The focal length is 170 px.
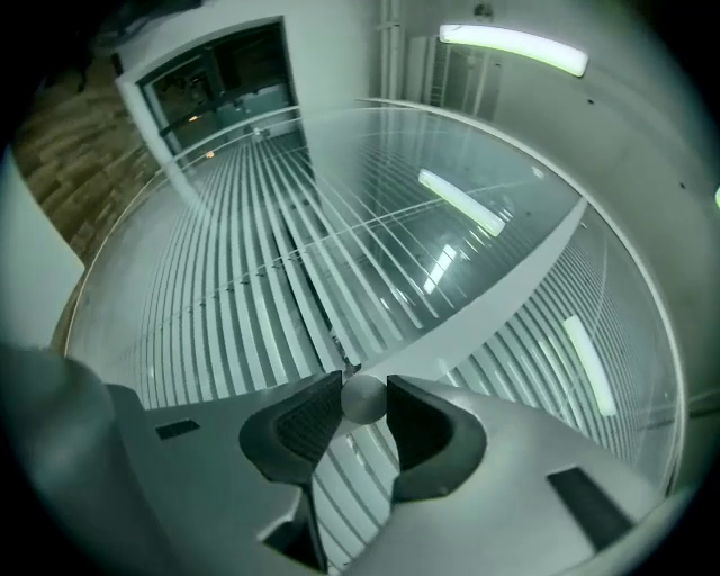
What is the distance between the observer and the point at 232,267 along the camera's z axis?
19.0cm

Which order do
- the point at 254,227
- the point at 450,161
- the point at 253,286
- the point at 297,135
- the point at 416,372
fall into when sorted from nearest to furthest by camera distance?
1. the point at 416,372
2. the point at 253,286
3. the point at 254,227
4. the point at 450,161
5. the point at 297,135

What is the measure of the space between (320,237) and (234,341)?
15.2cm

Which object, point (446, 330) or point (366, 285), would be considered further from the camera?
point (366, 285)

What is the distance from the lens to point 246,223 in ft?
0.759

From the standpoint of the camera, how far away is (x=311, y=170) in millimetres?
305

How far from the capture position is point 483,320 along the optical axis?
112 mm

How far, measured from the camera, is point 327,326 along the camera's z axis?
152mm

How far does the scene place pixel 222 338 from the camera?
0.146 metres

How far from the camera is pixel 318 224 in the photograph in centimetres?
21.8

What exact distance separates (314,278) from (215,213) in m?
0.286

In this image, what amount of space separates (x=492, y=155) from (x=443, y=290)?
61.9 cm

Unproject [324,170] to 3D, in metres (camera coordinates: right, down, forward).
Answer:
(-0.077, -0.242, 0.301)

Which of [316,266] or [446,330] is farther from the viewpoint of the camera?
[316,266]

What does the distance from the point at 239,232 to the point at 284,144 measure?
0.422 metres

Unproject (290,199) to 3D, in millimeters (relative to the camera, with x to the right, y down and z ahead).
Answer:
(-120, -149, 253)

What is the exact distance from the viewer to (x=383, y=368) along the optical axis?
100 mm
